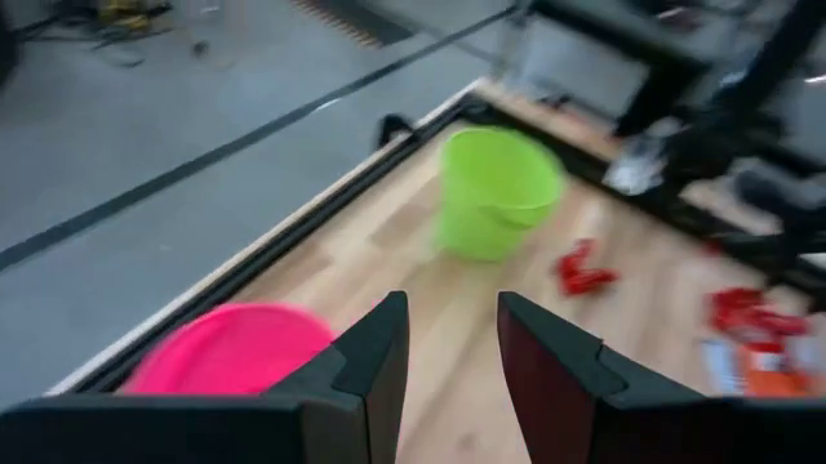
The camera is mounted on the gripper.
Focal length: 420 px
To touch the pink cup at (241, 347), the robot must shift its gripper 14.9 cm to the left, 14.1 cm down and 18.3 cm forward.
